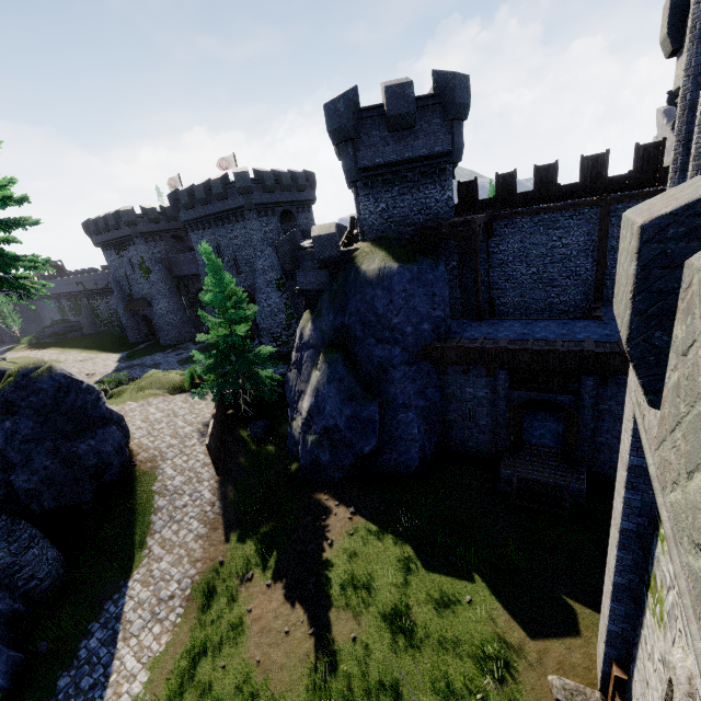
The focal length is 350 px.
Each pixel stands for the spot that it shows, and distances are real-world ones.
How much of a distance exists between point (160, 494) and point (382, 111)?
21.3 meters

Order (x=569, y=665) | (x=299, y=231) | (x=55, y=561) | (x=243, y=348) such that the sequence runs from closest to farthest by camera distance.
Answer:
1. (x=569, y=665)
2. (x=55, y=561)
3. (x=243, y=348)
4. (x=299, y=231)

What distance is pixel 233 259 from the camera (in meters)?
36.1

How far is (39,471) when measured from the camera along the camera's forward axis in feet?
43.9

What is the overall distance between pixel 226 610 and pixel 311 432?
7886 millimetres

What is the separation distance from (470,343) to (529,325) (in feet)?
10.7

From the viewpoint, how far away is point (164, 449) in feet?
63.1

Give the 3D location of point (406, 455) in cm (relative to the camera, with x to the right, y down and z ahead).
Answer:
(271, 502, 1683)

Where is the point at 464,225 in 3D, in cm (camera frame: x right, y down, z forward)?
(655, -718, 2006)

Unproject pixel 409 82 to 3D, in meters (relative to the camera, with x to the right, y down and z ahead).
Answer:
(2.69, -12.28, 16.08)

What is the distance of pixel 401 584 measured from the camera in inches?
470

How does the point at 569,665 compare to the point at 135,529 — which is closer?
the point at 569,665

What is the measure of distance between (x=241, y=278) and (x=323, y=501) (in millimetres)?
27042

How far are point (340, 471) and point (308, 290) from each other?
11.0 metres

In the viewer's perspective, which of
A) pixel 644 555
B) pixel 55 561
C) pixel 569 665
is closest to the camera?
pixel 644 555

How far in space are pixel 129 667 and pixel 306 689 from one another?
592cm

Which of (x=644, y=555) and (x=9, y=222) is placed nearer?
(x=644, y=555)

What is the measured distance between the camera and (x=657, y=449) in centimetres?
199

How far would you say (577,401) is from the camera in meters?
13.9

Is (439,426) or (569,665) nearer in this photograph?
(569,665)

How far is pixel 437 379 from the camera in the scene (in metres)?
16.6

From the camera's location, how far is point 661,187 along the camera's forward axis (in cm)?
1547

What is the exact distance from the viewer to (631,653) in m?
7.75
